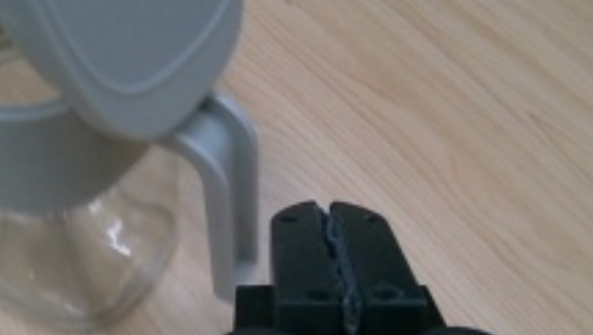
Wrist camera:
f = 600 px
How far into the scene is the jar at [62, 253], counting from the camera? 233 mm
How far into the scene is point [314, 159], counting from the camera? 289 mm
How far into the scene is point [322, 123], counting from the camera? 308 mm
